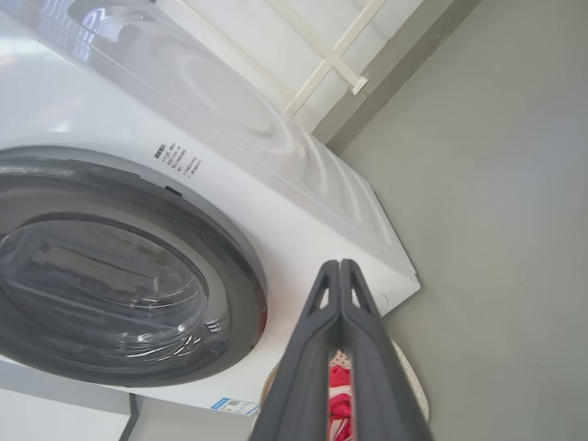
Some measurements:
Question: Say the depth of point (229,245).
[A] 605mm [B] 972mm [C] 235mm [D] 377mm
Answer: D

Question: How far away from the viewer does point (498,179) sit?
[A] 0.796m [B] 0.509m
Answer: B

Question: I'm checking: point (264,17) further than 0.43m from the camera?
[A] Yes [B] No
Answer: A

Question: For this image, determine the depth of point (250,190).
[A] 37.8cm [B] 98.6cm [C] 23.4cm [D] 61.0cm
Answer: A

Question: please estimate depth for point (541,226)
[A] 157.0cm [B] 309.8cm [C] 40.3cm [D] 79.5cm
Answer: C

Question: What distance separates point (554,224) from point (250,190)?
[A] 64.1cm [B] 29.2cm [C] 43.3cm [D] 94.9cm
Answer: C

